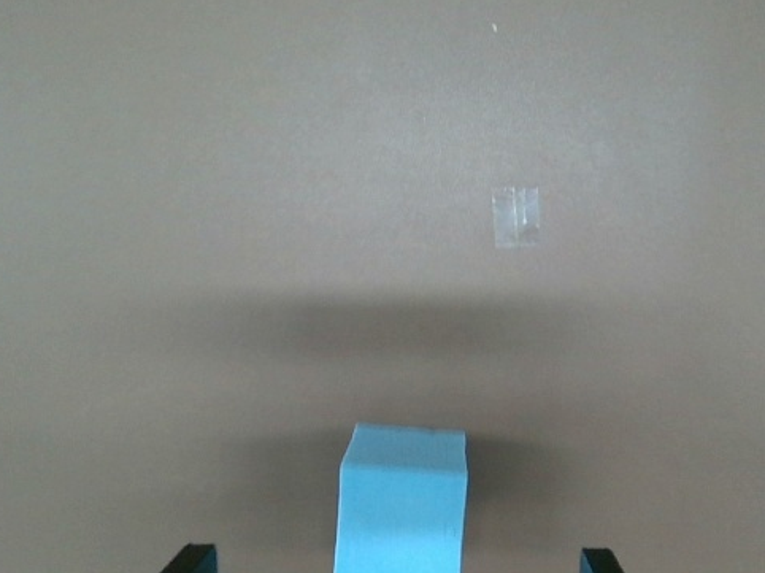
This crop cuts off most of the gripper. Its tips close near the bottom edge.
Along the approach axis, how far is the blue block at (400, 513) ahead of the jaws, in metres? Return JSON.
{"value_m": 0.107}
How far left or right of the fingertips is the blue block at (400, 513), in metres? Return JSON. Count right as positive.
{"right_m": -0.007}
